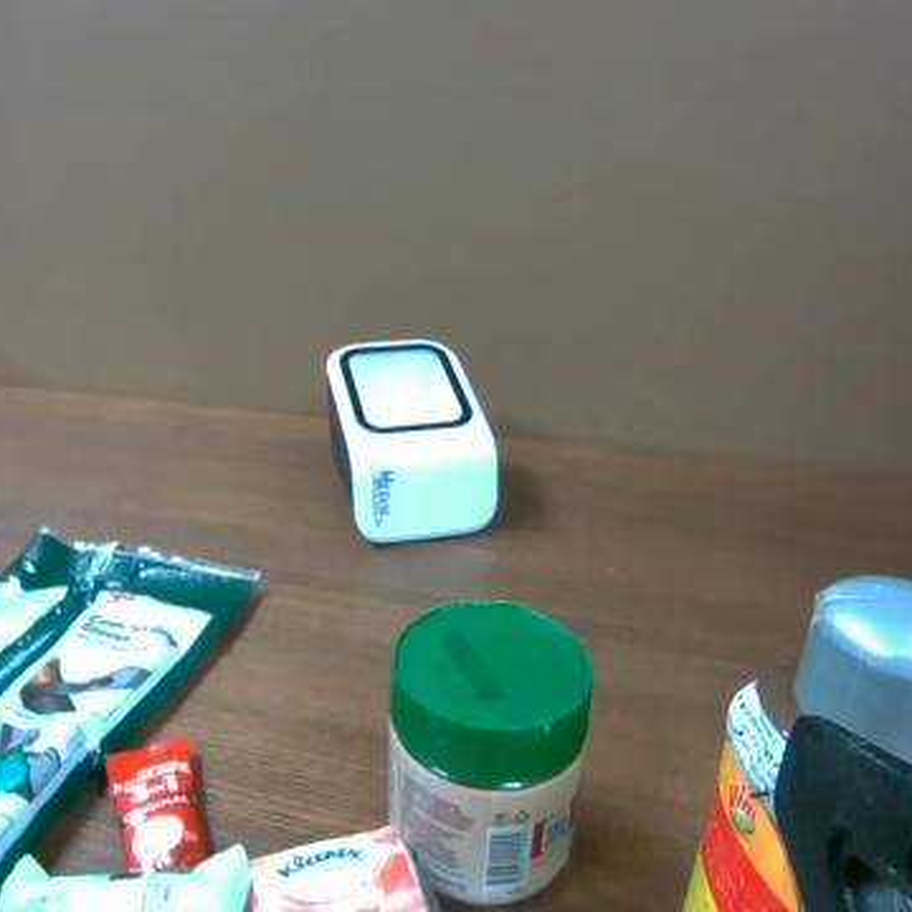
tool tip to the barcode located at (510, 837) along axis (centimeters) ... 12
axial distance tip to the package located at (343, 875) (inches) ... 4
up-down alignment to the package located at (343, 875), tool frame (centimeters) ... down by 16
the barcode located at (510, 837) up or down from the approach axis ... down
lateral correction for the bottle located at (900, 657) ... right
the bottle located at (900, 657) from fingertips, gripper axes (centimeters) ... right by 11 / down by 4 / forward by 7
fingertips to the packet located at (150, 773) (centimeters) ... 26
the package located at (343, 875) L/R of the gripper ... left
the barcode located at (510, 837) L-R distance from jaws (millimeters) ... right by 40
